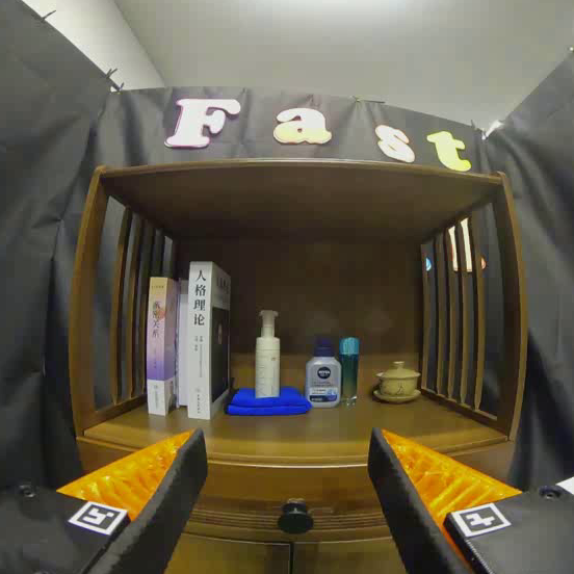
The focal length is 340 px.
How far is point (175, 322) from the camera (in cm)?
51.6
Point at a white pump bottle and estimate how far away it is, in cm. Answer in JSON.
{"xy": [268, 344], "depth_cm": 58.4}
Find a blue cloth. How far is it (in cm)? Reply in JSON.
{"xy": [286, 403], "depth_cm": 51.9}
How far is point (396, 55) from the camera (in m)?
1.625
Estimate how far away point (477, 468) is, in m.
0.318
